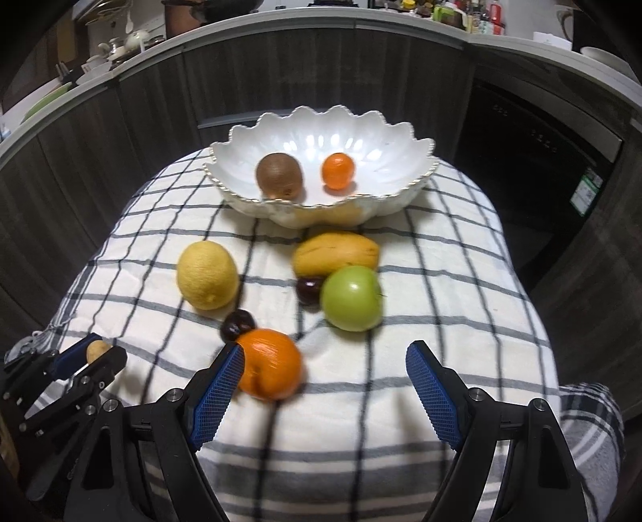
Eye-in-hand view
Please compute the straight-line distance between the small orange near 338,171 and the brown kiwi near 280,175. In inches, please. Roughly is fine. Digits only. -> 3
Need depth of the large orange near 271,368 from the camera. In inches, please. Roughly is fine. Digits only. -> 5
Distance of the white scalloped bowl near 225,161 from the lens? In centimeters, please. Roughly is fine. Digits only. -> 28
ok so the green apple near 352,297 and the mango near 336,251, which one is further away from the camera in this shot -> mango
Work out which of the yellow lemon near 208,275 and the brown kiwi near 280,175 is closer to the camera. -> yellow lemon
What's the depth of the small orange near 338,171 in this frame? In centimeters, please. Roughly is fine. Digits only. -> 27
